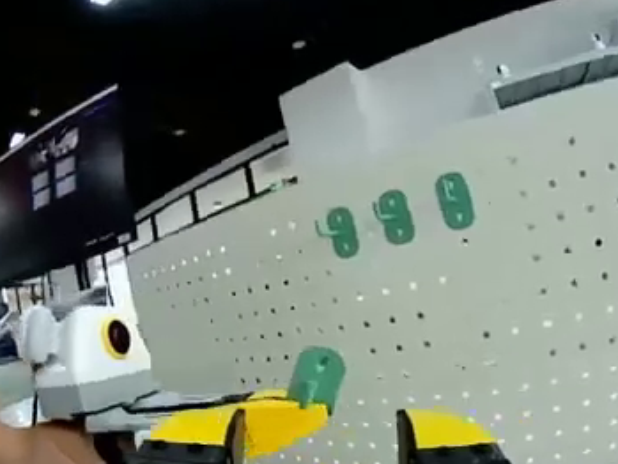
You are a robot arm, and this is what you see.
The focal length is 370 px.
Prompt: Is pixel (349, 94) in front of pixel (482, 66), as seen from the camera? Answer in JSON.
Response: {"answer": false}

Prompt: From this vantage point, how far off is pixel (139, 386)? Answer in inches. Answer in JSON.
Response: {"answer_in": 8.2}

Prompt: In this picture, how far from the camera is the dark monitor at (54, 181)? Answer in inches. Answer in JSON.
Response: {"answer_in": 28.3}

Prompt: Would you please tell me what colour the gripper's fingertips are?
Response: The gripper's fingertips are yellow.

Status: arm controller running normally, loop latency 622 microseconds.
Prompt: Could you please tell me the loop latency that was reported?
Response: 622 microseconds

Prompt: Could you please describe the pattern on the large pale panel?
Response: The panel is covered with rows of small round holes.

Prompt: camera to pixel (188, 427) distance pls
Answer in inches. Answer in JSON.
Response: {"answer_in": 3.5}

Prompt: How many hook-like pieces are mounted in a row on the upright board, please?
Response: Three pieces

